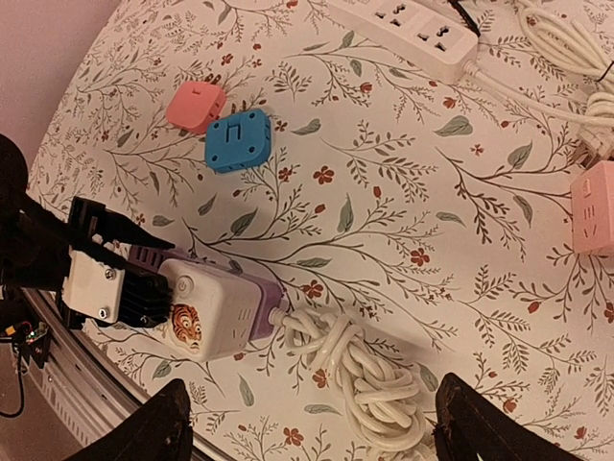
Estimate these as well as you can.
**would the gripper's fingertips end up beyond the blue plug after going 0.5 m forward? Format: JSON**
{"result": true}

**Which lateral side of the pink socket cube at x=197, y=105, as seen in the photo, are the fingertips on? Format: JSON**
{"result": "right"}

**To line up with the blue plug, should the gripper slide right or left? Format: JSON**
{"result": "left"}

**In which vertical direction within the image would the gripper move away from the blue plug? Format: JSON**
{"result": "down"}

